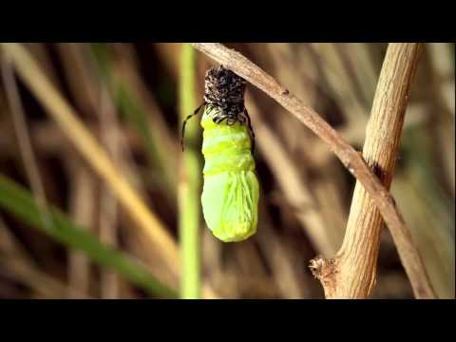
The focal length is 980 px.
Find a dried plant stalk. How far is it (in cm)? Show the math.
Pixel: (363, 207)
Edges: (357, 296), (401, 44)
Apparent span = sqrt((401 - 357)**2 + (296 - 44)**2) = 256 px
Physical span ~ 4.5 cm
Depth = focal length * physical span / apparent span = 980 * 4.5 / 256 = 17.2 cm
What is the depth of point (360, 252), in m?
0.17
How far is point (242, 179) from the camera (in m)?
0.21
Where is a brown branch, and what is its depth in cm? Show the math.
Pixel: (339, 151)
Edges: (214, 43), (432, 295)
Apparent span = sqrt((432 - 214)**2 + (295 - 43)**2) = 333 px
Physical span ~ 5.7 cm
Depth = focal length * physical span / apparent span = 980 * 5.7 / 333 = 16.8 cm
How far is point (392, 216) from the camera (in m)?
0.16
